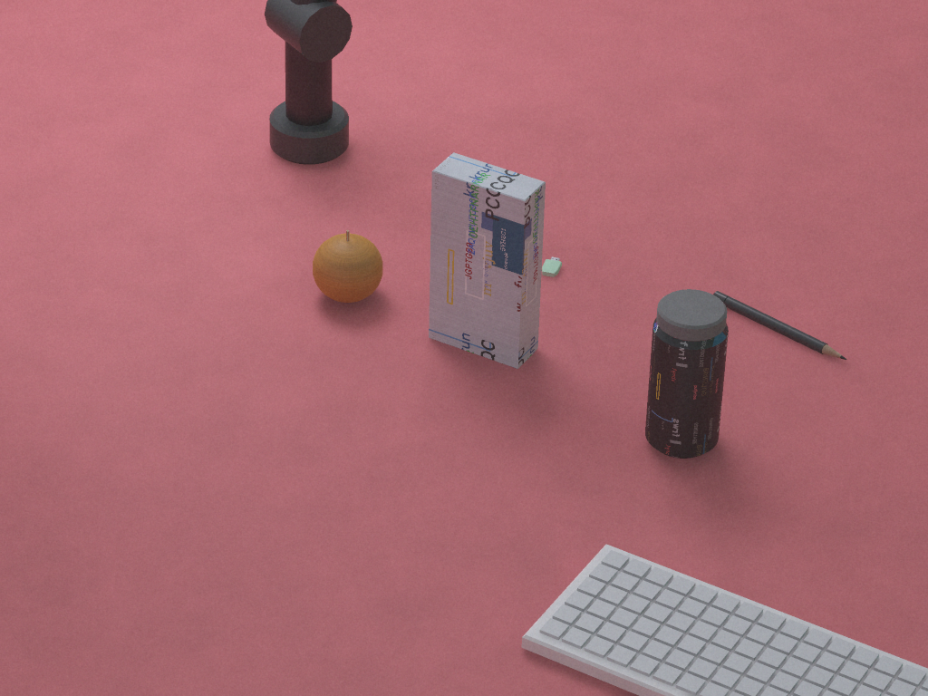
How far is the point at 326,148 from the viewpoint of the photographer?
2.703 metres

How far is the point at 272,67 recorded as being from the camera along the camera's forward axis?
2860 mm

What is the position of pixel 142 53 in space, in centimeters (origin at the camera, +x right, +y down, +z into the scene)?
(-31.9, -29.3, 287.8)

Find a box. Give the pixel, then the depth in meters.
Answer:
(486, 259), 2.406 meters

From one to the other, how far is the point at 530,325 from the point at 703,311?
0.202m

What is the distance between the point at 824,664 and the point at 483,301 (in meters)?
0.478

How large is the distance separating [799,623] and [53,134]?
3.139 ft

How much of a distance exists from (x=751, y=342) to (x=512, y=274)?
23.4 cm

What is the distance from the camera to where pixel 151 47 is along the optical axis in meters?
2.887

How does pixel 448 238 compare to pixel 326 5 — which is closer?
pixel 448 238

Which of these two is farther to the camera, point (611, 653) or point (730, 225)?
point (730, 225)

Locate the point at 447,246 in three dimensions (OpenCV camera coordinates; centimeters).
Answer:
(-1.4, -8.4, 242.1)

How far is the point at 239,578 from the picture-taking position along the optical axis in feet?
7.273

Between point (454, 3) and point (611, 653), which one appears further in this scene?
point (454, 3)

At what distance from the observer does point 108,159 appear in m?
2.711

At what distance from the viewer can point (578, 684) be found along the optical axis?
2.127m

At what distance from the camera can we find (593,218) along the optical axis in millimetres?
2647

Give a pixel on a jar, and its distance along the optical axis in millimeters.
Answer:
(687, 373), 2298 millimeters

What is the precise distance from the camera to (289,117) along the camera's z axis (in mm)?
2707
